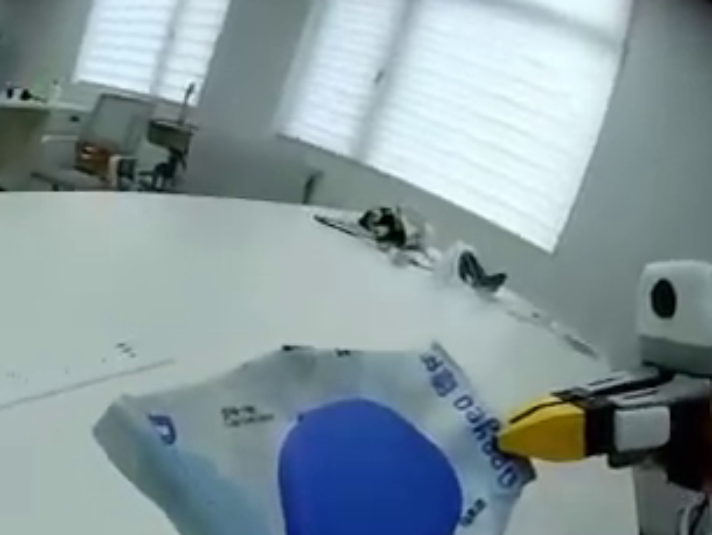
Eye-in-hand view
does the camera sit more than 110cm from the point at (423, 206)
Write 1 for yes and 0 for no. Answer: 1
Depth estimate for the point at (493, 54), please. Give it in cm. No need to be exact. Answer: 231
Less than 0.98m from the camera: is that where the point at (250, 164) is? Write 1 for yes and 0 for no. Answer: 0
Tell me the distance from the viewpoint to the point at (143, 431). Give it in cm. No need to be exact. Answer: 11
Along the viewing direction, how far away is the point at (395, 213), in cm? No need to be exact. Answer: 172
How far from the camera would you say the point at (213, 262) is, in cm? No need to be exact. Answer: 80
